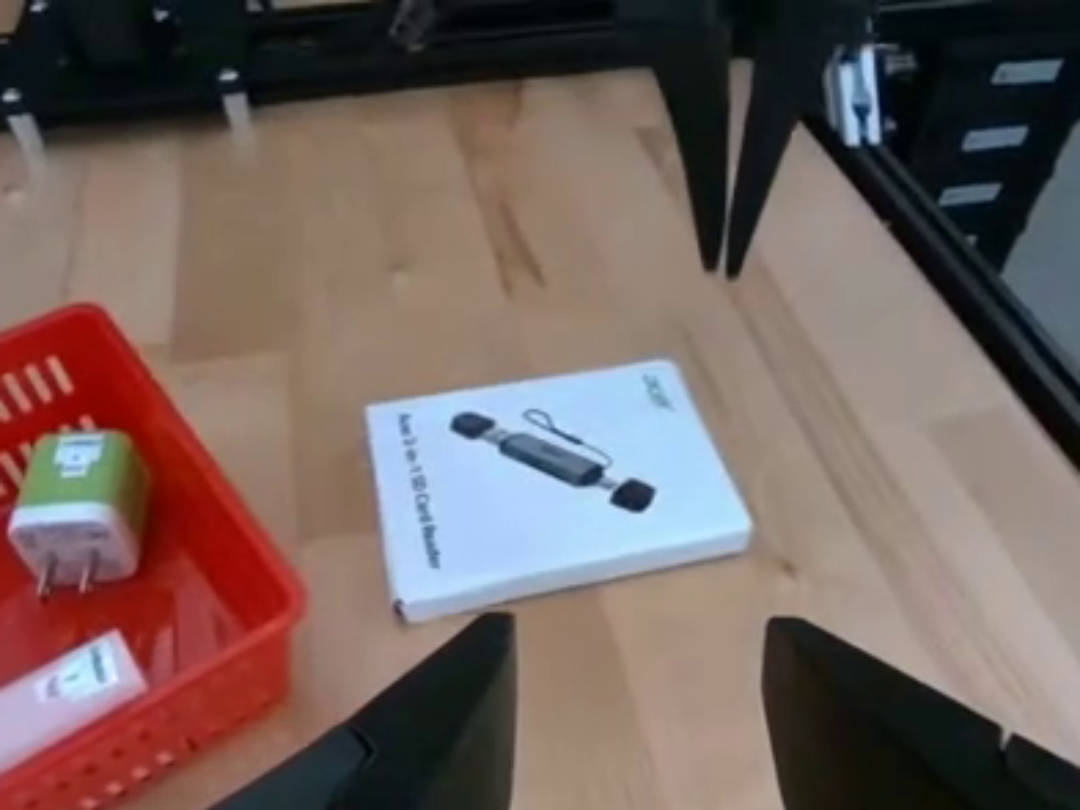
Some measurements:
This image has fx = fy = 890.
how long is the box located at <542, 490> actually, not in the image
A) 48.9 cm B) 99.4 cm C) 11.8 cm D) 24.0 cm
C
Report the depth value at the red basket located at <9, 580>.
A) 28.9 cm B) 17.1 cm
A
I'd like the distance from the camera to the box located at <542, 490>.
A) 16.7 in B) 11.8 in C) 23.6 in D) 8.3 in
B
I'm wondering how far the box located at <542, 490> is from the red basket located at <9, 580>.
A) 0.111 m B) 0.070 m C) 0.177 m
C
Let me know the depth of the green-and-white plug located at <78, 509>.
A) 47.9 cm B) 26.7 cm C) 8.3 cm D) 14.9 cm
B
